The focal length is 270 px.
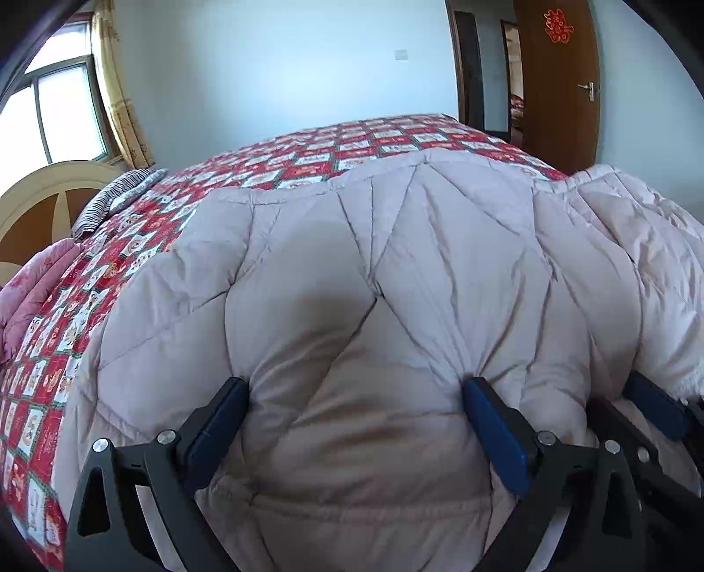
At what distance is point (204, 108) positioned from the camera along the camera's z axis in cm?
142.5

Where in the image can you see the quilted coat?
(396, 273)

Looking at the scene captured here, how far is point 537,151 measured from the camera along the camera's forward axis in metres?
1.748

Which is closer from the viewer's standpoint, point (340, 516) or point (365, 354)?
point (340, 516)

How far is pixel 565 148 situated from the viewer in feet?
4.471

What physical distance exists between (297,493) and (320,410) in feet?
0.107

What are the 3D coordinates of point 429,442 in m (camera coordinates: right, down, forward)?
(0.026, 0.050, 0.085)

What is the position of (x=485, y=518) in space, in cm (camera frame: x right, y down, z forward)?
(4.3, 7.2, 6.2)

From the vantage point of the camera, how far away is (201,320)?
0.412 feet

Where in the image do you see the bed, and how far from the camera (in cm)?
(307, 149), 63.4 cm

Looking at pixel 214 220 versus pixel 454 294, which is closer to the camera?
pixel 454 294

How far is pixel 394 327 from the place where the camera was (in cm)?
11.2

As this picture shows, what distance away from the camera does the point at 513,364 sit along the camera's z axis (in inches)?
3.92

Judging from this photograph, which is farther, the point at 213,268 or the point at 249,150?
the point at 249,150

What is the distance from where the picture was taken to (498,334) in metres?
0.107

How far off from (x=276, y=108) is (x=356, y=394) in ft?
7.080

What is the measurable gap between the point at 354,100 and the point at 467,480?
216.1 centimetres

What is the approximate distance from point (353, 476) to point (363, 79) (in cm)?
218.1

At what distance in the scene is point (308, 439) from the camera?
0.087 metres
